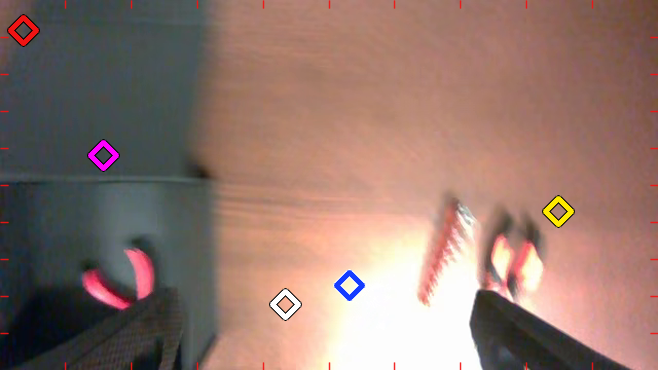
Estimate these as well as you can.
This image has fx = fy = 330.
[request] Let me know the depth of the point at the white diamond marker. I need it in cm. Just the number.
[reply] 37.8
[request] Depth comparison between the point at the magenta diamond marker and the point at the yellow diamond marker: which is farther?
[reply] point at the yellow diamond marker
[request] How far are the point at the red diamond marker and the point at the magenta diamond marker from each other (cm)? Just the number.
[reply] 18.7
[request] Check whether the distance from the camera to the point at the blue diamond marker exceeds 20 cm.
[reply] Yes.
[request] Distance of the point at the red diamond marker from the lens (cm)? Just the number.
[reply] 34.2
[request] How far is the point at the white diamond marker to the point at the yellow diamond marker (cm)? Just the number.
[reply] 33.2
